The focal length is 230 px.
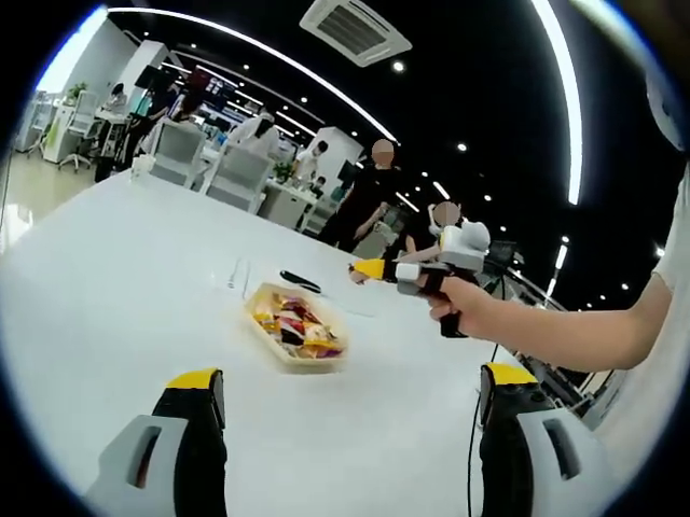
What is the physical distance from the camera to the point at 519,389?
6.4 centimetres

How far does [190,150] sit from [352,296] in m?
1.698

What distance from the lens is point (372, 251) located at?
495.0cm

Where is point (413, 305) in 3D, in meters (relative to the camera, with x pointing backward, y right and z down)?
(-1.058, 0.312, 0.200)

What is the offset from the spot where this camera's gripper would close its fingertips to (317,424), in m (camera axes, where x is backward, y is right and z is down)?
(-0.118, -0.038, 0.160)

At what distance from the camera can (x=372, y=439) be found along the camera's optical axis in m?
0.256

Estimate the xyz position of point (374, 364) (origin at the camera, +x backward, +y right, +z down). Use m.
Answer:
(-0.446, 0.055, 0.212)

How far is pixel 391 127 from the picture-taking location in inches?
155.90

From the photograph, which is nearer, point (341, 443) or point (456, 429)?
point (341, 443)

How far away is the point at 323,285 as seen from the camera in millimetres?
684

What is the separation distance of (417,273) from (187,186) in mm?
1898

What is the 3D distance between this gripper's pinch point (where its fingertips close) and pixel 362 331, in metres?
0.448

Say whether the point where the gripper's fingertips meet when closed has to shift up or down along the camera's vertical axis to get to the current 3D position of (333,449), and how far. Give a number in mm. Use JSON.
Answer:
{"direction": "down", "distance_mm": 181}

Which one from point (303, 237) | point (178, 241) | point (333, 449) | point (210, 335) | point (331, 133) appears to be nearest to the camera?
point (333, 449)

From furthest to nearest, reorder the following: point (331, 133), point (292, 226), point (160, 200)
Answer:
1. point (331, 133)
2. point (292, 226)
3. point (160, 200)

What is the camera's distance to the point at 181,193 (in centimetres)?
64.9

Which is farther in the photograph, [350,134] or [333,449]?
[350,134]

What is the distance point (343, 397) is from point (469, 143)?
4.013m

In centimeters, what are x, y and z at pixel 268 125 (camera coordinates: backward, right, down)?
(-180.6, -76.5, -133.0)

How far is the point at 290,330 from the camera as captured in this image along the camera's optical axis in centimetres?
37.9

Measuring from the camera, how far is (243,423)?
18.8 centimetres

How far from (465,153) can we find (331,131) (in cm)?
334.0

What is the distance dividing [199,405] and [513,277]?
6.639m

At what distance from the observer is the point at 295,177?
3.425m

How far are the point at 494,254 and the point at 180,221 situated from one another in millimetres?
2426

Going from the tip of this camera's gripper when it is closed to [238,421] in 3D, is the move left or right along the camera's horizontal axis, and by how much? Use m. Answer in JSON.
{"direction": "left", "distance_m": 0.119}

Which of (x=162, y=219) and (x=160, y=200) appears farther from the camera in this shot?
(x=160, y=200)
